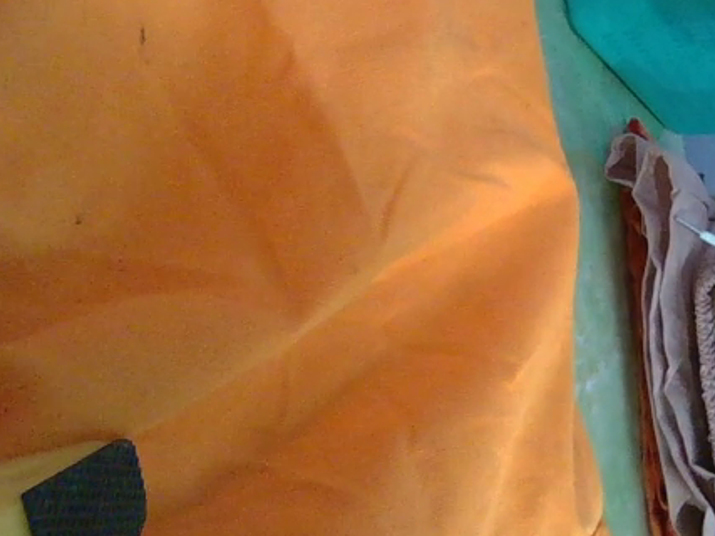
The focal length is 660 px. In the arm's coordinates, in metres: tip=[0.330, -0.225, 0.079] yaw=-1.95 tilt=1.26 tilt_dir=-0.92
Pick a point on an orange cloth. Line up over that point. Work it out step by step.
Orange cloth: pixel (241, 198)
Going straight down, the gripper lands at: (264, 450)
Offset right in the image ≈ -0.013 m
Offset up in the image ≈ 0.043 m
Image right, in the arm's axes = (cos(yaw), sin(yaw)) = (cos(-1.95), sin(-1.95)) = (-0.370, -0.929)
Image up, in the arm's axes = (-sin(yaw), cos(yaw)) = (0.929, -0.370)
Move = offset right × image right + offset up × image up = -0.013 × (-0.370, -0.929) + 0.043 × (0.929, -0.370) = (0.045, -0.004) m
New position = tip + move = (0.330, -0.225) + (0.045, -0.004) = (0.375, -0.229) m
Length of the move = √(0.045² + (-0.004)²) = 0.045 m
Lined up already (within 0.02 m)? 0.045 ≥ 0.02, so no
